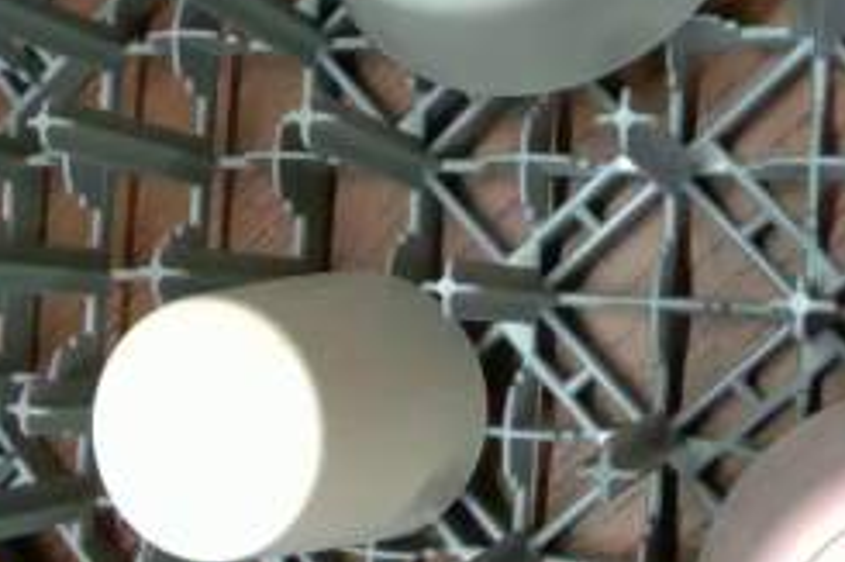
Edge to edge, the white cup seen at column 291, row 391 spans 5.9 cm.
